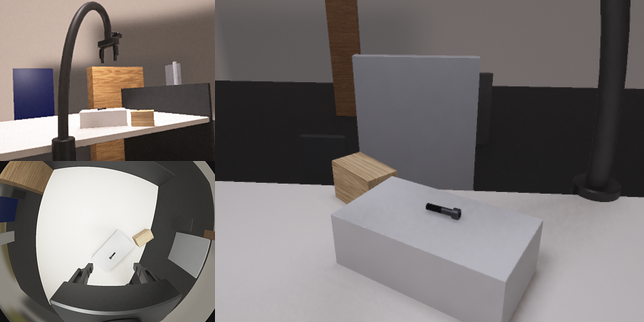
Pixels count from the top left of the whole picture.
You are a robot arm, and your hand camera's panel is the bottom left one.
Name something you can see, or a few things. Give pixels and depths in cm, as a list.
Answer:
- box (109, 248): 46.0 cm
- bolt (111, 256): 45.6 cm
- block (142, 237): 44.9 cm

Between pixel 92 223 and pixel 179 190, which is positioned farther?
pixel 179 190

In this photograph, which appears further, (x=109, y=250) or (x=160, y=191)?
(x=160, y=191)

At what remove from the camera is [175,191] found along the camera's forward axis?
1014mm

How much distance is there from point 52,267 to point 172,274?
2473 mm

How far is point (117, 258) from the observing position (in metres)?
0.472

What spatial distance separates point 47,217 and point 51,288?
82.0 cm

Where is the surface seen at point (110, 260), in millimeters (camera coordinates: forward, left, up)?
(477, -20, -122)

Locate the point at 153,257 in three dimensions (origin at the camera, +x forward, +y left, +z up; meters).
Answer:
(1.325, -0.887, -0.302)

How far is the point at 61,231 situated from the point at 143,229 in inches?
24.04

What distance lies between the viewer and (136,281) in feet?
4.757

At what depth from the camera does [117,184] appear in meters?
0.451

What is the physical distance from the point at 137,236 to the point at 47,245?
2.417 ft

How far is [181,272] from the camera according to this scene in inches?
55.96

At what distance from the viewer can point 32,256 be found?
1.412 metres

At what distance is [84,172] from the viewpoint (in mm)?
429

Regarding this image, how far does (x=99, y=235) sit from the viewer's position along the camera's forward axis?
1.740 feet
